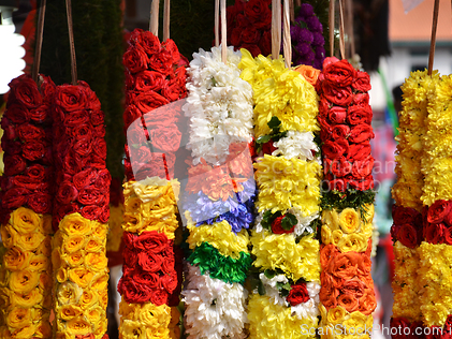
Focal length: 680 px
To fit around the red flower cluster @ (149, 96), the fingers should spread eight centimetres.
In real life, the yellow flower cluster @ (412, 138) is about twenty centimetres long.
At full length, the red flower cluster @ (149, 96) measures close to nineteen centimetres.
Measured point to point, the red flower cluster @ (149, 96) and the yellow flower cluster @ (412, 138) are thirty-nine centimetres apart.
